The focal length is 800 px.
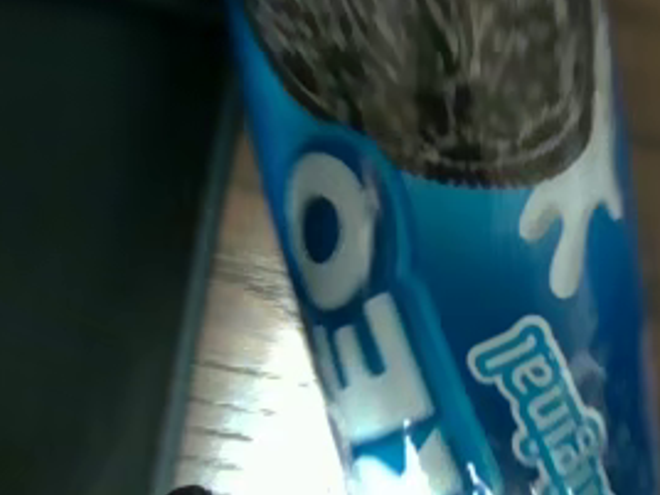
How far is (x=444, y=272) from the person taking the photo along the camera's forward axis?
0.084 metres

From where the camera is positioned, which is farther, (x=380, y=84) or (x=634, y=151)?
(x=634, y=151)

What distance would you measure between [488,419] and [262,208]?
0.055m

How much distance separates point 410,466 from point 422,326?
0.053ft

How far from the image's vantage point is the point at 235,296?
130 mm

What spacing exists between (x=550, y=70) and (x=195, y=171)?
57 millimetres

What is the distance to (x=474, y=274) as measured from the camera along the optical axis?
0.083m

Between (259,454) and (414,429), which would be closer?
(414,429)

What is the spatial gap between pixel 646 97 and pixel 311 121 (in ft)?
0.181

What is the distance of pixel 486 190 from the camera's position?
8.2 cm

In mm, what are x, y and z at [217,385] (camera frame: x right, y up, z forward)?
(-18, -23, 134)

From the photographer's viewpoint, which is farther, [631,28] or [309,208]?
[631,28]

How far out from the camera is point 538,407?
0.280 feet

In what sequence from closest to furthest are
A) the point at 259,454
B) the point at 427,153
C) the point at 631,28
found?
the point at 427,153 → the point at 631,28 → the point at 259,454

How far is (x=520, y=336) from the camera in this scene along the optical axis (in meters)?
0.084

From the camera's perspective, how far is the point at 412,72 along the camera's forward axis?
0.082 meters

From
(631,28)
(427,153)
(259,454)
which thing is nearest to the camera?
(427,153)

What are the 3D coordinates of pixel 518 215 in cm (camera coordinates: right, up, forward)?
(2.0, 0.3, 8.3)

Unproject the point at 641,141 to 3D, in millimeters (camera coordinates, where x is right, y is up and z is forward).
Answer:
(46, 16, 113)

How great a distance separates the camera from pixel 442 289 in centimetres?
8.4

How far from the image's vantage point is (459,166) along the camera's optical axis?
0.082 metres
